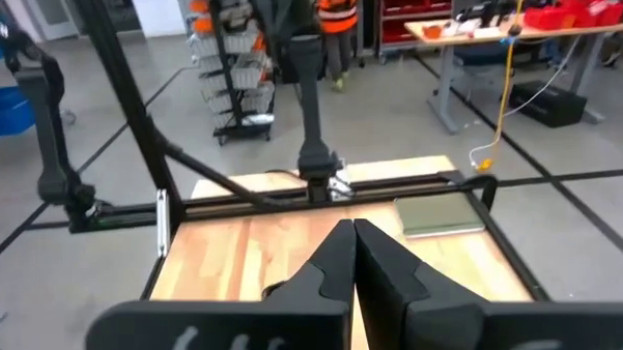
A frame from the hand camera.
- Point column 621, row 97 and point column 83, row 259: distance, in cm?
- 419.0 cm.
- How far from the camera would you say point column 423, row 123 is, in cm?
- 286.9 cm.
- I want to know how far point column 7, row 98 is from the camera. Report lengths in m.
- 3.100 m.
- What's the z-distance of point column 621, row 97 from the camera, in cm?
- 280.7 cm.
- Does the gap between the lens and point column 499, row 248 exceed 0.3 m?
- Yes.
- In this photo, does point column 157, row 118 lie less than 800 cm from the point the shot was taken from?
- Yes.
